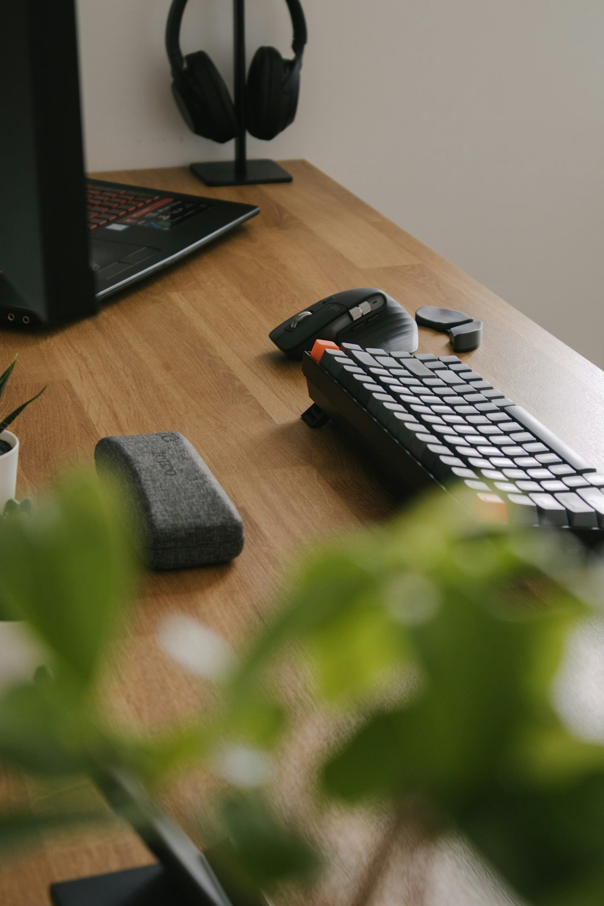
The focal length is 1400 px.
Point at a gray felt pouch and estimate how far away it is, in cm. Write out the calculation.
Location: (174, 500)
Opposite edges: (123, 436), (223, 562)
Span in the image = sqrt((223 - 123)**2 + (562 - 436)**2) = 161 px
Physical span ~ 10.9 cm
Distance = focal length * physical span / span in the image = 1400 * 10.9 / 161 = 94.8 cm
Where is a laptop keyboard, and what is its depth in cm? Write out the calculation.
Location: (137, 208)
Opposite edges: (87, 205), (208, 206)
Span in the image = sqrt((208 - 87)**2 + (206 - 205)**2) = 121 px
Physical span ~ 12.9 cm
Distance = focal length * physical span / span in the image = 1400 * 12.9 / 121 = 149.3 cm
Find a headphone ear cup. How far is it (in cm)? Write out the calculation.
Location: (270, 94)
Opposite edges: (267, 139), (273, 47)
Span in the image = sqrt((273 - 267)**2 + (139 - 47)**2) = 92 px
Physical span ~ 10.9 cm
Distance = focal length * physical span / span in the image = 1400 * 10.9 / 92 = 165.9 cm
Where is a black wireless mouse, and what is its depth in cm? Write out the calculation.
Location: (348, 324)
Opposite edges: (269, 333), (414, 321)
Span in the image = sqrt((414 - 269)**2 + (333 - 321)**2) = 145 px
Physical span ~ 12.7 cm
Distance = focal length * physical span / span in the image = 1400 * 12.7 / 145 = 122.6 cm
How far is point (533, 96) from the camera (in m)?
1.91
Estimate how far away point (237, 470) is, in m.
1.06
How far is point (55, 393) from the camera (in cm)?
114.1
